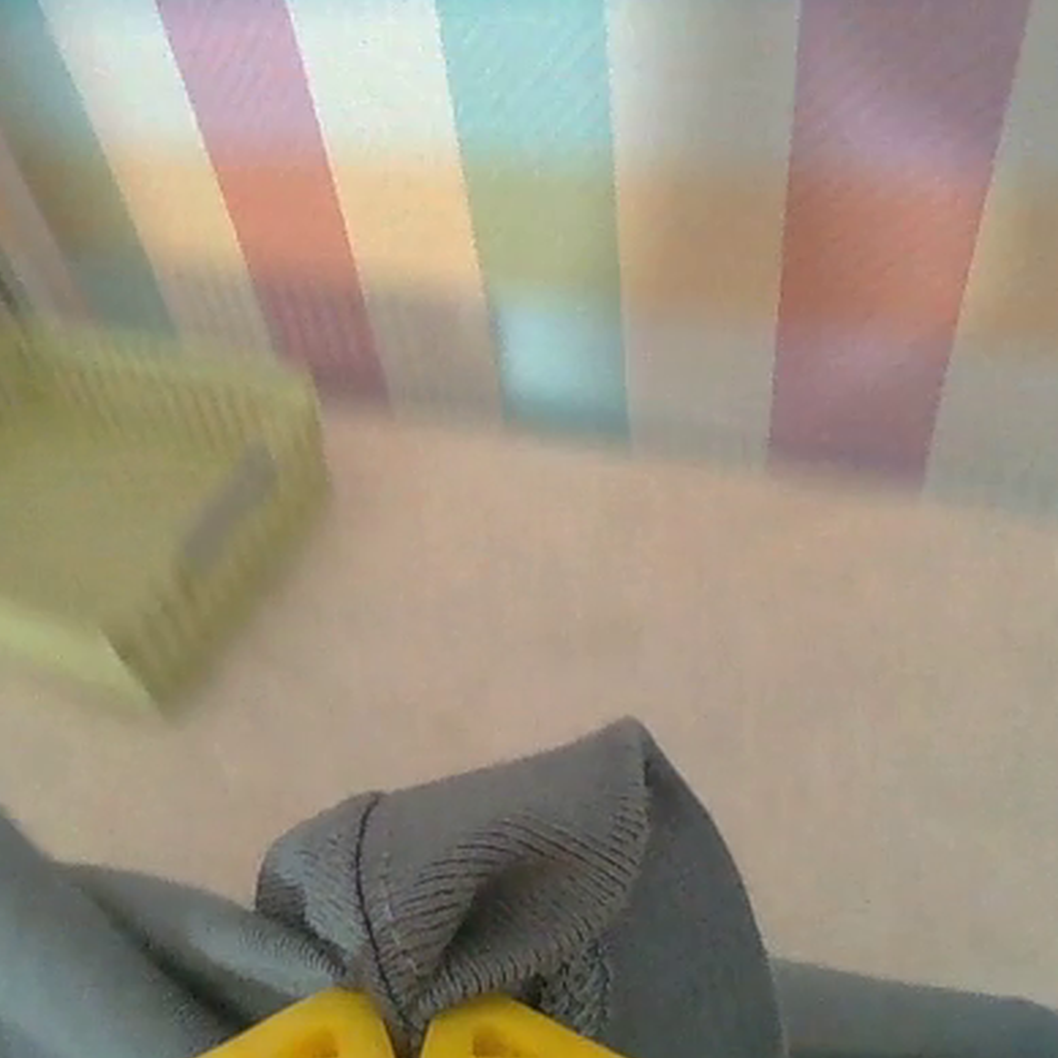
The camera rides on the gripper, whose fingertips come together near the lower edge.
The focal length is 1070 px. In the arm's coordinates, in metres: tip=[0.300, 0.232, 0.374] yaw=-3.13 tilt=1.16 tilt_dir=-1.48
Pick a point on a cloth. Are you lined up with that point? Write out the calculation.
Cloth: pixel (580, 863)
Spot straight below the gripper: (407, 1051)
Error right in the image ≈ 0.017 m
Error up in the image ≈ 0.018 m
Image right, in the arm's axes = (cos(yaw), sin(yaw)) = (cos(-3.13), sin(-3.13)) = (-1.000, -0.012)
Image up, in the arm's axes = (-sin(yaw), cos(yaw)) = (0.012, -1.000)
Move = error right * image right + error up * image up = 0.017 * (-1.000, -0.012) + 0.018 * (0.012, -1.000) = (-0.017, -0.018) m
Goal = tip + move = (0.300, 0.232) + (-0.017, -0.018) = (0.283, 0.214) m
Length of the move = sqrt((-0.017)^2 + (-0.018)^2) = 0.025 m
Lined up (within 0.02 m)? 0.025 >= 0.02, so no
